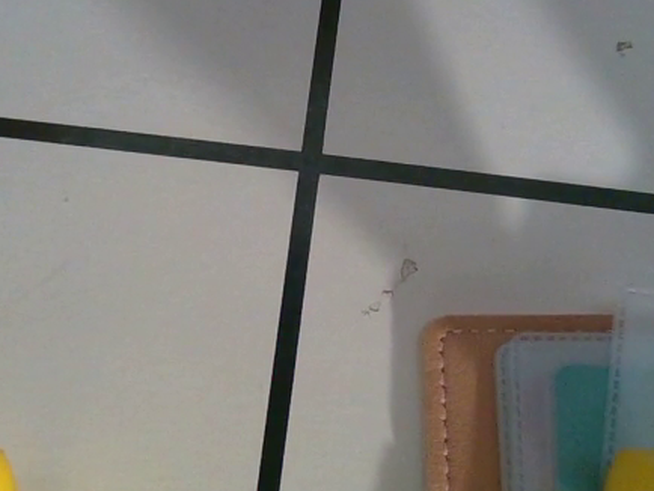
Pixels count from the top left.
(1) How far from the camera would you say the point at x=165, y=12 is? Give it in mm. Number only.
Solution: 119
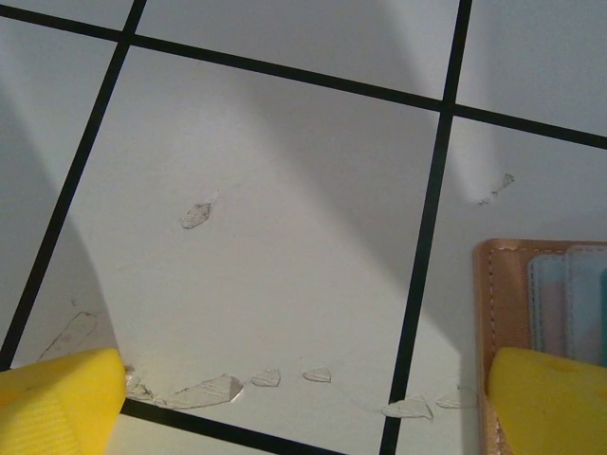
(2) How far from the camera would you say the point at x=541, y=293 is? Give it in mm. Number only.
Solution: 100
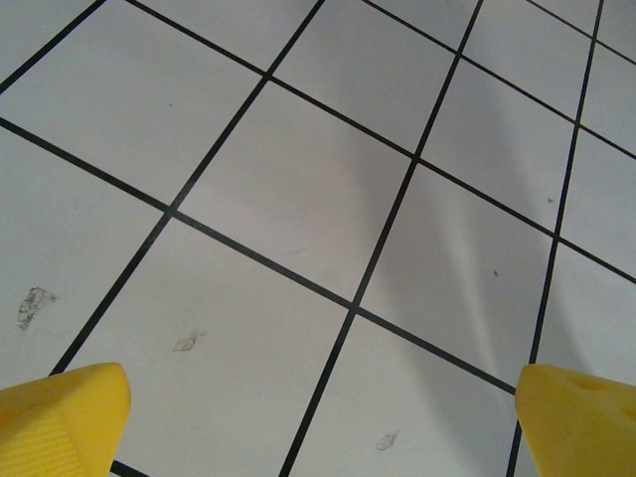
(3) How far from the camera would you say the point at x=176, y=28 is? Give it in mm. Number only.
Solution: 224
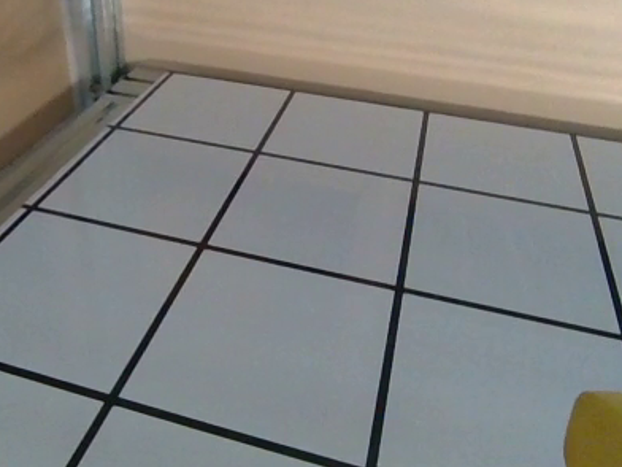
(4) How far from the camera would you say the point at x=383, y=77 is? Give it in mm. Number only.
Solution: 491
